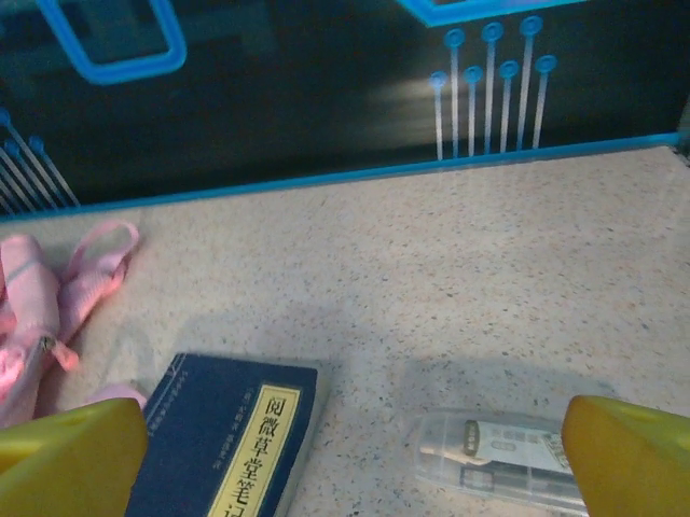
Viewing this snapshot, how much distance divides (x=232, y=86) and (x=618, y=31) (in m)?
0.401

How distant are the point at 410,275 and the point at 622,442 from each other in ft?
0.970

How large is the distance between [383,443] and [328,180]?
337mm

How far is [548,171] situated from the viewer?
44.0 cm

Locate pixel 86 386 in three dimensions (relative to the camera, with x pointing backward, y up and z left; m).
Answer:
(-0.343, -0.101, 0.213)

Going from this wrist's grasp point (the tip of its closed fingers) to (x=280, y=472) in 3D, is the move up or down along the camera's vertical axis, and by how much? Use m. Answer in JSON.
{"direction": "down", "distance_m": 0.090}

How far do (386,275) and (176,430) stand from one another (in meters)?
0.204

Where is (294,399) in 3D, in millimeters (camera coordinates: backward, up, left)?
(-279, -90, 34)

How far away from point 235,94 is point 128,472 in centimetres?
46.4

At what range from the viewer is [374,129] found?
49.7cm

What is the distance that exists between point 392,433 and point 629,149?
409 mm

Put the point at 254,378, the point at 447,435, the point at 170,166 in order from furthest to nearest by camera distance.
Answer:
the point at 170,166 > the point at 254,378 > the point at 447,435

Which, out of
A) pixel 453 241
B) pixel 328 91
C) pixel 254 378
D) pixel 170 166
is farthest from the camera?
pixel 170 166

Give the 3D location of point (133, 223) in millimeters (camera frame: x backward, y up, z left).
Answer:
(-514, 48, 261)

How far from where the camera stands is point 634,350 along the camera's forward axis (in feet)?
0.921

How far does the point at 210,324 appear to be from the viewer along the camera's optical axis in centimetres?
36.8

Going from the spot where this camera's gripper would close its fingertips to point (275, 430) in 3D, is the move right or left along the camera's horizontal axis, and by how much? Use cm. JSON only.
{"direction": "left", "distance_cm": 4.7}

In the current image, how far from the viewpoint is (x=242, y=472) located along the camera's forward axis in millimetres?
256

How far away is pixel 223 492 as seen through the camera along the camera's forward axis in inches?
9.83

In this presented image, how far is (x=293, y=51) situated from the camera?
44.4cm

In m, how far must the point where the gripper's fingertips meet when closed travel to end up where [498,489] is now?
0.182

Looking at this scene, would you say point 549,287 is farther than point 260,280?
No

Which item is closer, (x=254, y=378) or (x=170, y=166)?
(x=254, y=378)

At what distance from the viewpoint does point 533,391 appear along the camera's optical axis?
0.273 meters

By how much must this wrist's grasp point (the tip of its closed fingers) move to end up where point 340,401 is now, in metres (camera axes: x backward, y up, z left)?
(-0.201, -0.062, 0.006)

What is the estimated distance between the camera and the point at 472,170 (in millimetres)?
465

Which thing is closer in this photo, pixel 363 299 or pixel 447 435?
pixel 447 435
